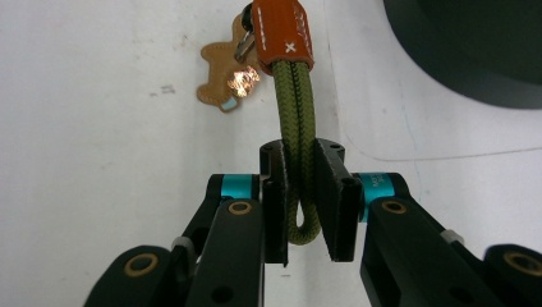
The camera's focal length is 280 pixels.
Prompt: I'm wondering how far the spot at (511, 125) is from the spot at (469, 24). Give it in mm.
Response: approx 61 millimeters

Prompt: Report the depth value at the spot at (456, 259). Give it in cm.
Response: Its depth is about 5 centimeters.

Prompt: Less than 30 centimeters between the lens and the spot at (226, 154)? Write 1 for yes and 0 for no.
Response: 1

